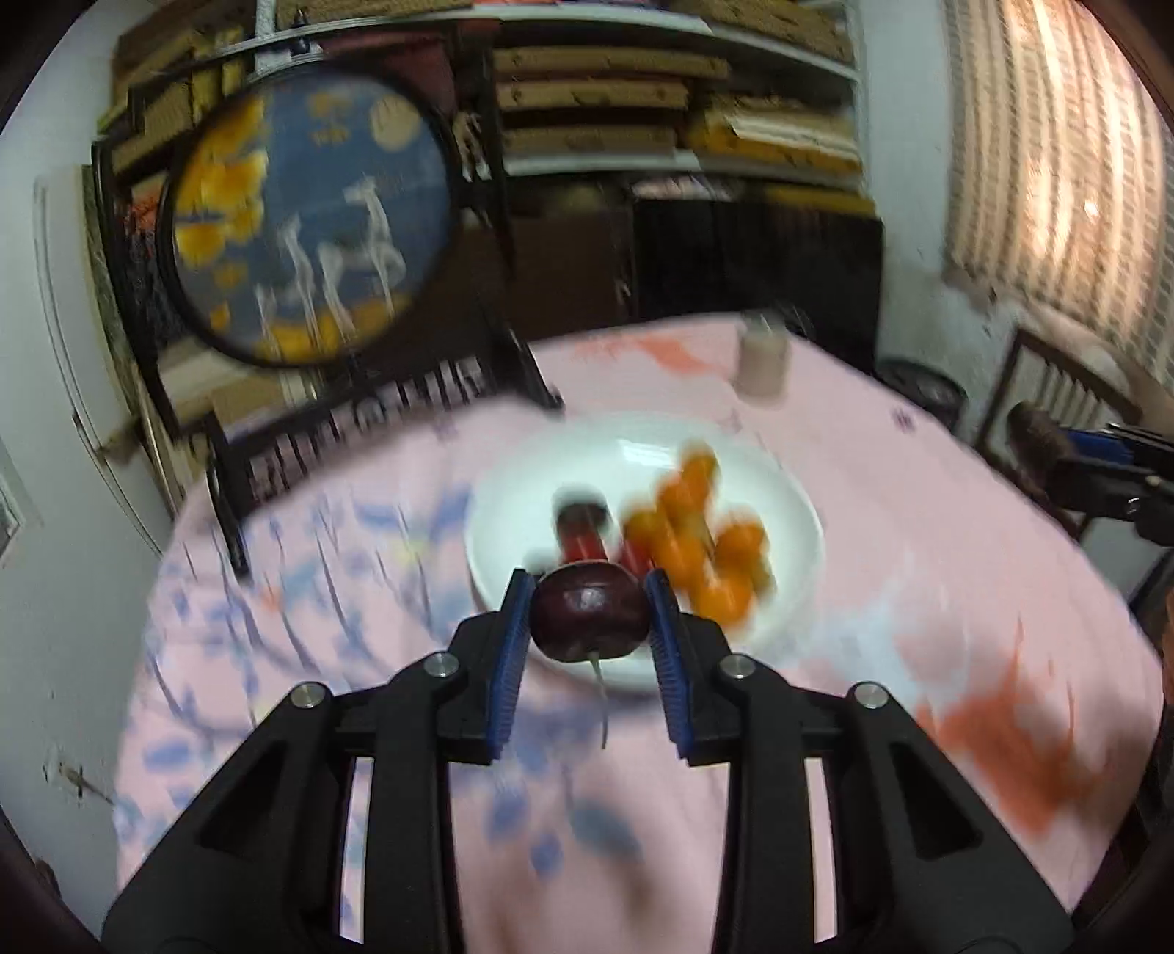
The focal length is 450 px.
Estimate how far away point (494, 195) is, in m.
0.411
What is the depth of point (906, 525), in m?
0.327
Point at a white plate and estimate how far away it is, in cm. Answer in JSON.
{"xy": [617, 455], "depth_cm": 40.8}
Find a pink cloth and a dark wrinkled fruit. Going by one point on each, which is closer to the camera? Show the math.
Pink cloth: at (955, 597), depth ≈ 25.7 cm
Dark wrinkled fruit: at (588, 607), depth ≈ 10.8 cm
Depths: 10.8 < 25.7
Answer: dark wrinkled fruit
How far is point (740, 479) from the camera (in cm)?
37.4
